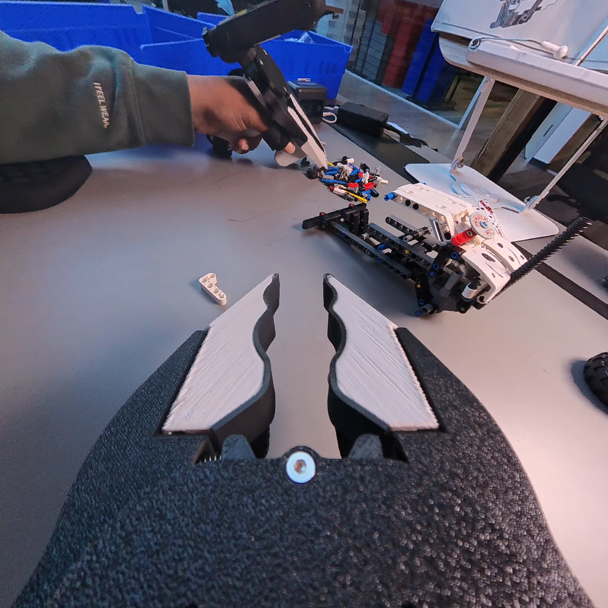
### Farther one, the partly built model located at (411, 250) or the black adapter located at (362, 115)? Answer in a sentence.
Between the partly built model located at (411, 250) and the black adapter located at (362, 115), the object deeper in the scene is the black adapter.

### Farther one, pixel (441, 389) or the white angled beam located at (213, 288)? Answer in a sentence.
Between pixel (441, 389) and the white angled beam located at (213, 288), the object deeper in the scene is the white angled beam located at (213, 288).

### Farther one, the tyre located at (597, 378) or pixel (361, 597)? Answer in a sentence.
Between the tyre located at (597, 378) and pixel (361, 597), the object deeper in the scene is the tyre located at (597, 378).

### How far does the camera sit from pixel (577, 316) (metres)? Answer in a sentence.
Seen from the camera, pixel (577, 316) lies at a depth of 0.28 m.

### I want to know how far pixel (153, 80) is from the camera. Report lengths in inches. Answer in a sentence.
Pixel (153, 80) sits 11 in from the camera.

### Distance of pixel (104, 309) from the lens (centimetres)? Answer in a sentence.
Pixel (104, 309) has a depth from the camera of 20 cm.

